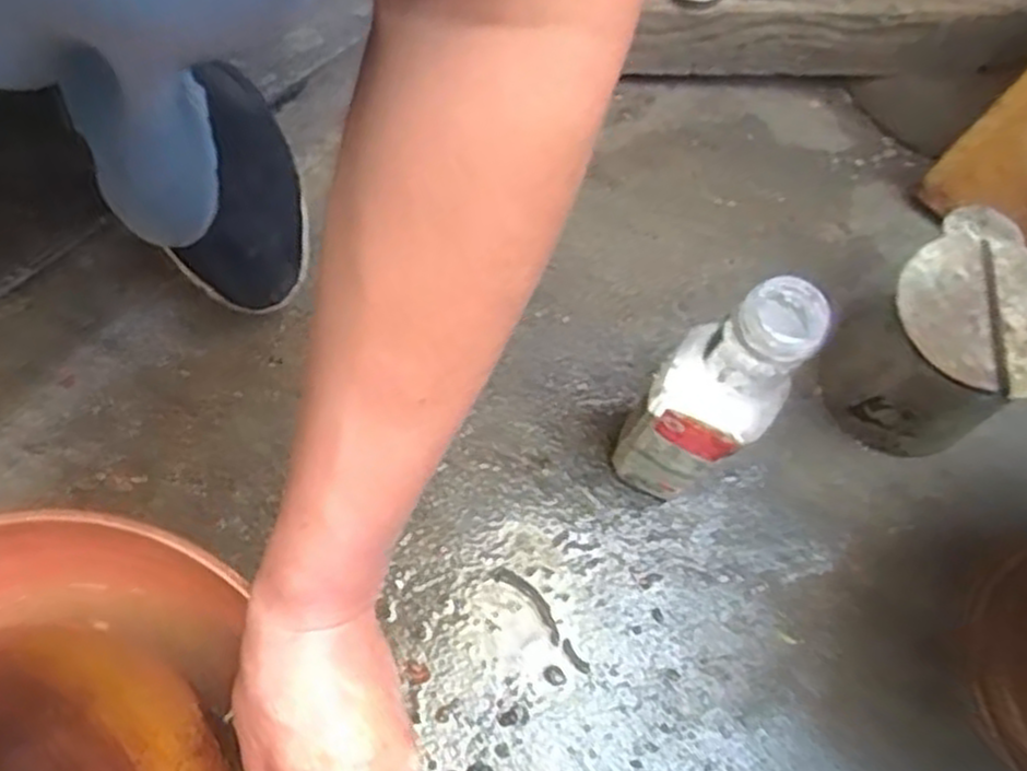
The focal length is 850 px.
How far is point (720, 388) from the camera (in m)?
0.455
